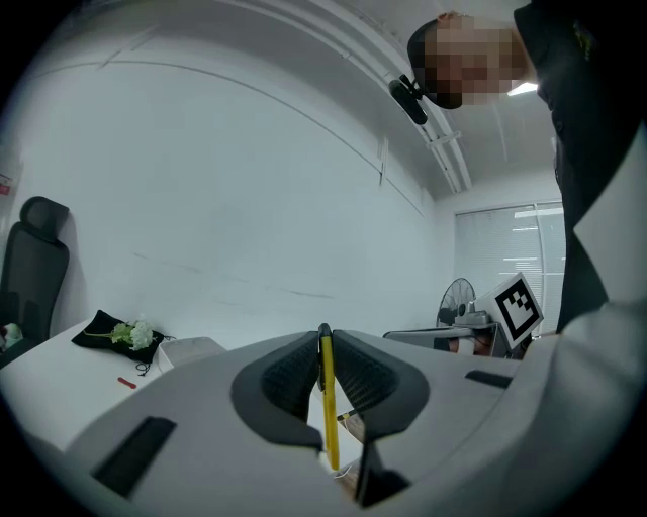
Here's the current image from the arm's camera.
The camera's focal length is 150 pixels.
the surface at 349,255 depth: 0.96m
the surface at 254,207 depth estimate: 0.66m
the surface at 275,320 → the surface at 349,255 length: 0.57m
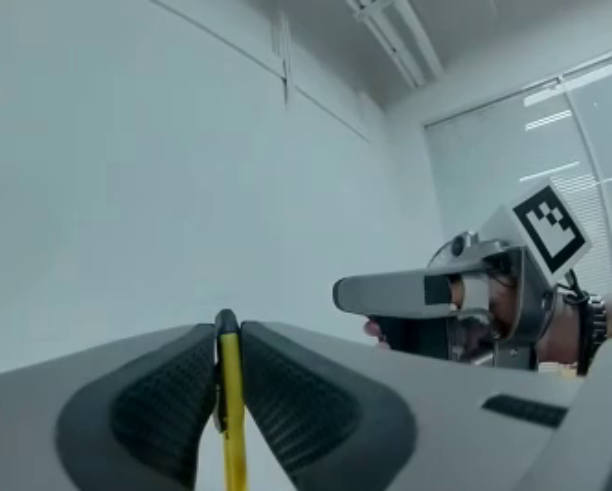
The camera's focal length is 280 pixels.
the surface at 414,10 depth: 1.80m
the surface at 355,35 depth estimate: 1.96m
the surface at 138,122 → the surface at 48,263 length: 0.44m
